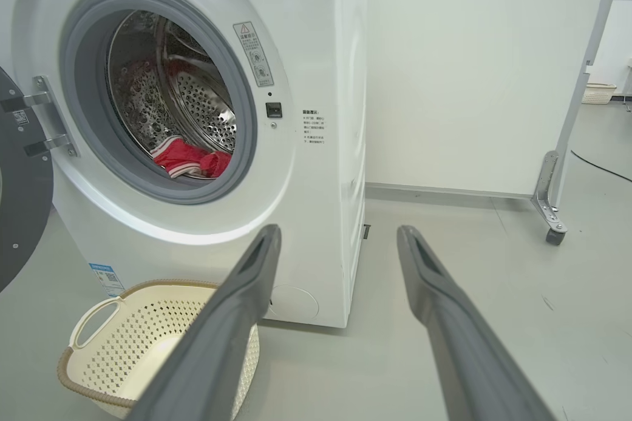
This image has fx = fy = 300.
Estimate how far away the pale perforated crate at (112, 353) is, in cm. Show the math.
Real size ~ 22.4 cm
Edge pixels: (83, 395), (165, 280)
Size in the image = sqrt((165 - 83)**2 + (395 - 280)**2) = 141 px
Depth = focal length * real size / size in the image = 300 * 22.4 / 141 = 47.7 cm
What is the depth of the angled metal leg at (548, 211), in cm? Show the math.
Real size ~ 25.5 cm
Edge pixels: (543, 160), (552, 244)
Size in the image = sqrt((552 - 543)**2 + (244 - 160)**2) = 84 px
Depth = focal length * real size / size in the image = 300 * 25.5 / 84 = 91.1 cm
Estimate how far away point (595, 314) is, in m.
0.645
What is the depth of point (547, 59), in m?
0.744
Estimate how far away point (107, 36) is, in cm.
45.7
